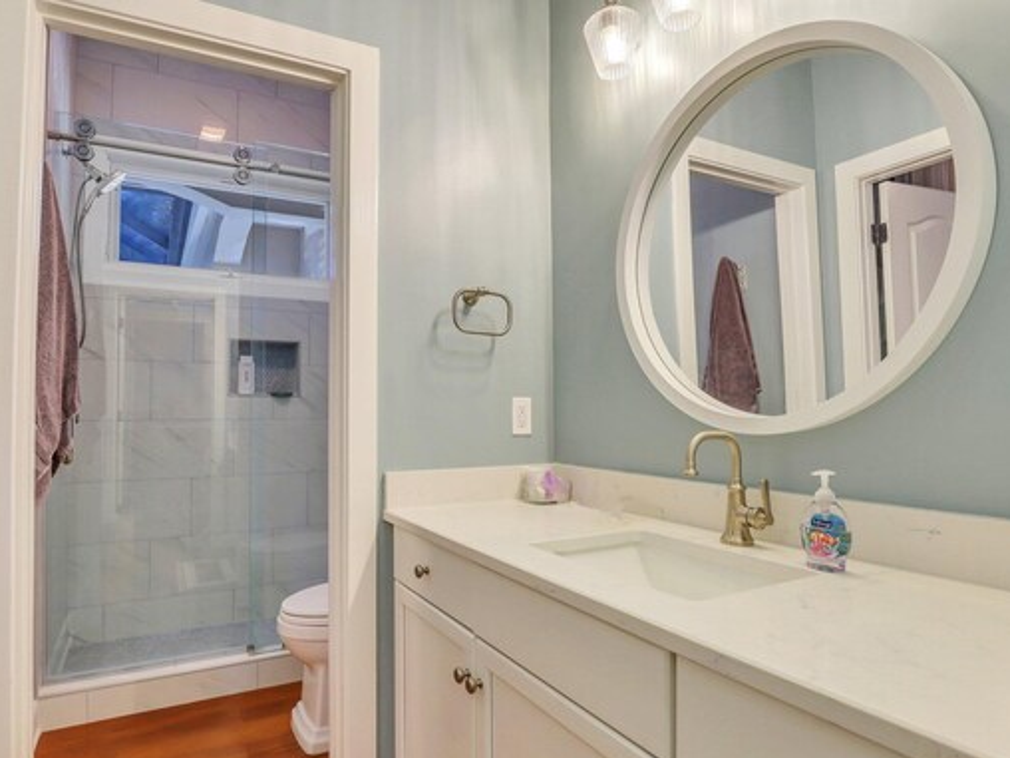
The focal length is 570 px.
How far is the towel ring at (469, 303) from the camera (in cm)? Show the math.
Endpoints: (450, 311), (513, 311)
Actual size ≈ 18.1 cm
Apparent size = 513 - 450 = 63 px
Depth = focal length * actual size / apparent size = 570 * 18.1 / 63 = 163.8 cm
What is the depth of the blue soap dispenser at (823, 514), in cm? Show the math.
Endpoints: (826, 469), (826, 571)
Actual size ≈ 16.8 cm
Apparent size = 571 - 469 = 102 px
Depth = focal length * actual size / apparent size = 570 * 16.8 / 102 = 93.9 cm
